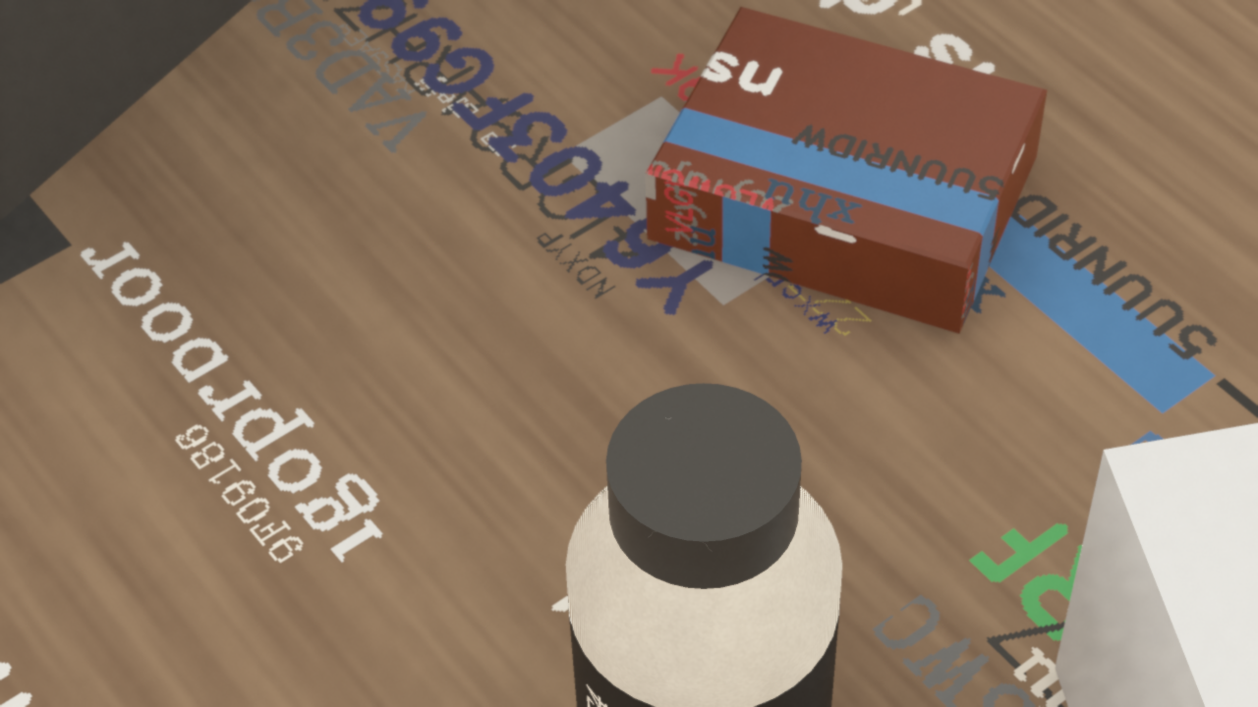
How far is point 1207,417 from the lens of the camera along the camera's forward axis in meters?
0.48

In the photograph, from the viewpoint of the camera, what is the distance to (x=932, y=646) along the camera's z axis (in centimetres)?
44.9

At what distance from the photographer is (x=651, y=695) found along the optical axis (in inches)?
14.83

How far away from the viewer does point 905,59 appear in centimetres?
51.6

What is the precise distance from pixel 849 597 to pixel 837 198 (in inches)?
3.41

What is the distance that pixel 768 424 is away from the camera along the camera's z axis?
36.6 cm

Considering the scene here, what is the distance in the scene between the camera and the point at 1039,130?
51.7cm

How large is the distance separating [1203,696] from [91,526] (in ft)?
0.74

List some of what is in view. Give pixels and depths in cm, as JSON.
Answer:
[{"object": "box", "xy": [845, 167], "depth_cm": 49.6}]

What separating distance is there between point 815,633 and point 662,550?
0.111 feet

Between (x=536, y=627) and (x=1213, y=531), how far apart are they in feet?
0.45

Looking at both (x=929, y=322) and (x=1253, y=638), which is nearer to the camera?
(x=1253, y=638)

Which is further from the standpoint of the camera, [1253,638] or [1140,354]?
[1140,354]

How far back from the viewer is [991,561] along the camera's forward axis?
0.46m

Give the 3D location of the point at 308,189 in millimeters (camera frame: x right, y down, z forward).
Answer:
(-72, -37, 527)

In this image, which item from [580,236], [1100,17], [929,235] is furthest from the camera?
[1100,17]

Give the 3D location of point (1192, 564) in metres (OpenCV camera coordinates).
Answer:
(0.090, 0.034, 0.376)

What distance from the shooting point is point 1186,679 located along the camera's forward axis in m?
0.37
